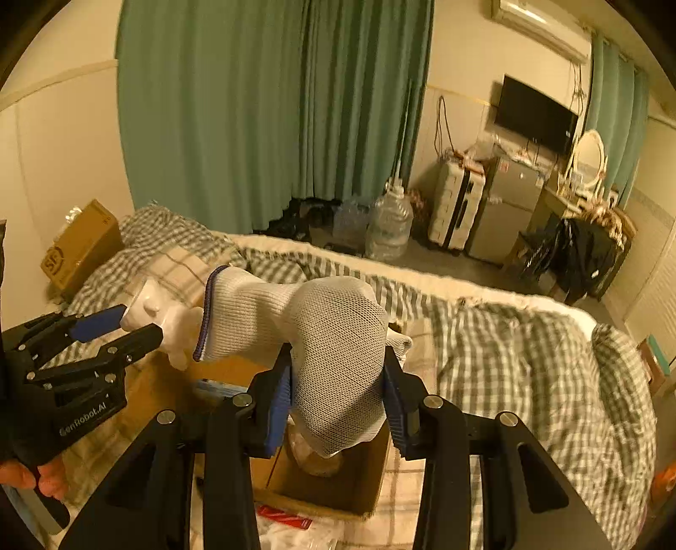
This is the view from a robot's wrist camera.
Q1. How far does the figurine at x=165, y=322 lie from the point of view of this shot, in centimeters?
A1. Somewhere near 17.9 centimeters.

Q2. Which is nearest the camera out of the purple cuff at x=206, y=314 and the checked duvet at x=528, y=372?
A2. The purple cuff, by the look of it.

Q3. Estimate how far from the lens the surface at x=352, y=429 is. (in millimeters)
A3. The depth is 104 millimeters.

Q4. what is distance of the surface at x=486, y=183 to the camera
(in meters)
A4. Around 1.469 meters.

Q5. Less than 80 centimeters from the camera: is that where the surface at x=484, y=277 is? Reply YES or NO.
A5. NO

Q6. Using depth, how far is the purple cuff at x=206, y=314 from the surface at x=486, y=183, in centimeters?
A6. I'd say 186.0 centimeters.

